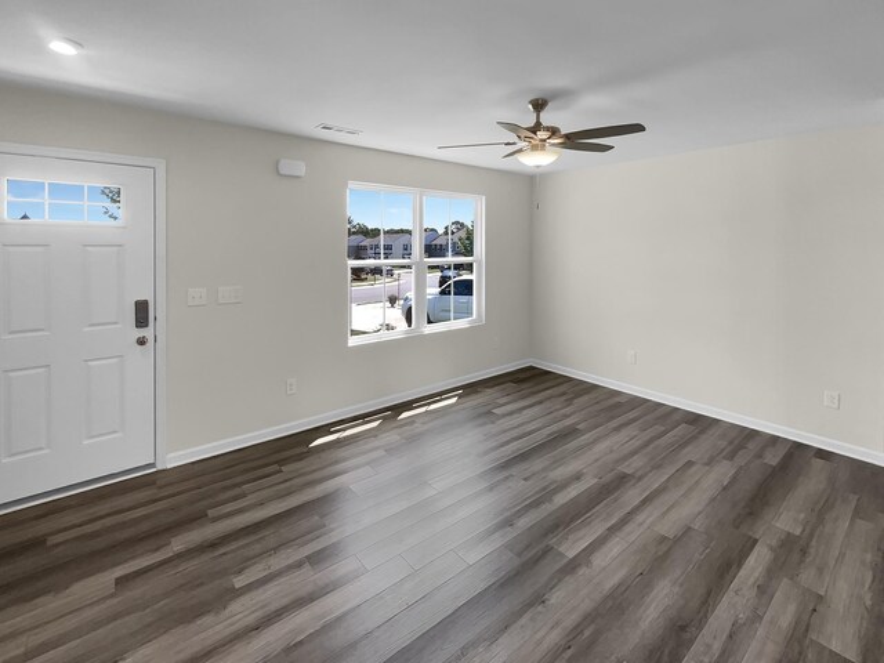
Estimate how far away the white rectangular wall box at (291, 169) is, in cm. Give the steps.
Endpoints: (276, 167), (306, 169)
True size ≈ 23.7 cm
Size in the image = √((306 − 276)² + (169 − 167)²) = 30 px
Focal length ≈ 450 px
Distance from the camera = focal length × true size ÷ size in the image = 450 × 23.7 ÷ 30 = 355.5 cm
